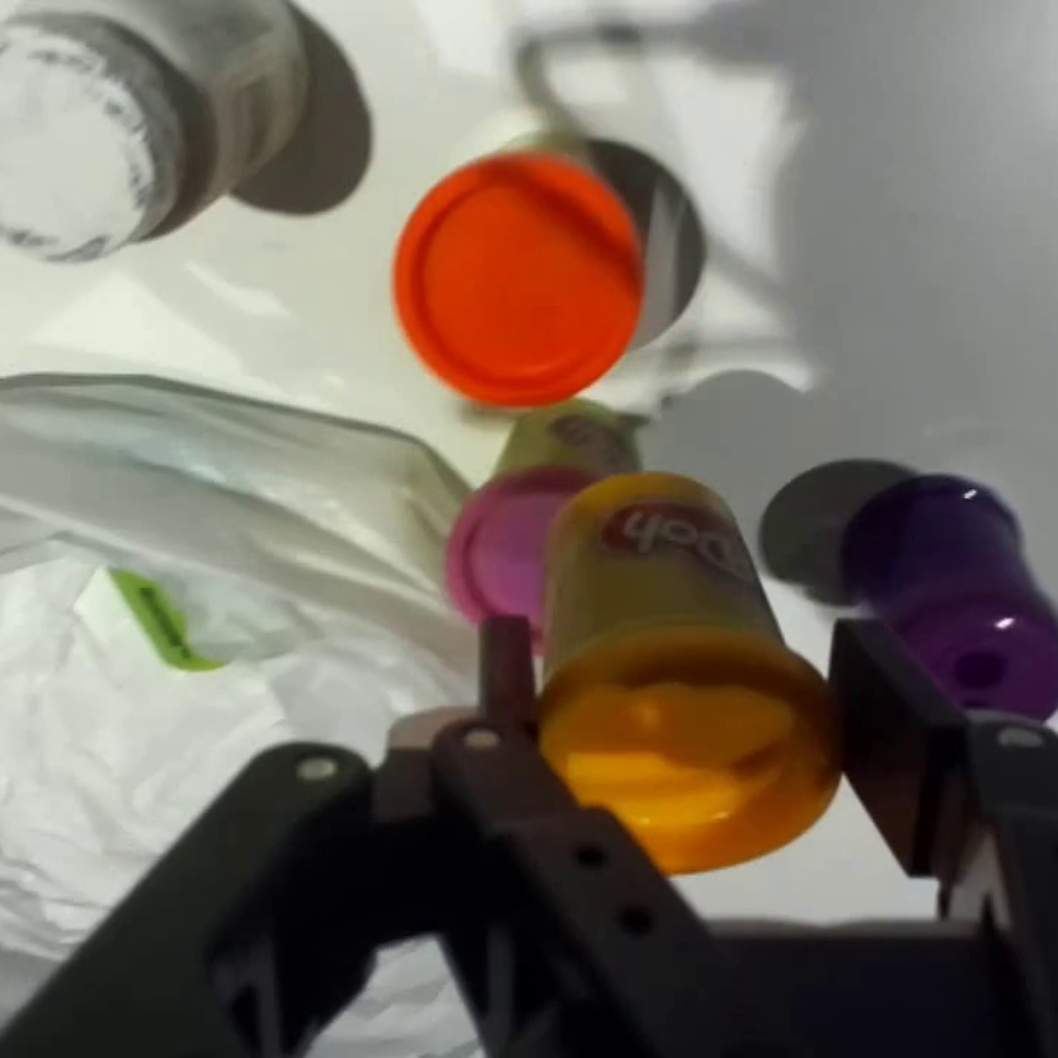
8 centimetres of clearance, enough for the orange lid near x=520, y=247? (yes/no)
Yes
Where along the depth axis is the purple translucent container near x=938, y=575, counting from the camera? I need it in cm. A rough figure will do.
25 centimetres.
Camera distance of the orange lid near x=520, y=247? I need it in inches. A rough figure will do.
Maybe 9 inches.
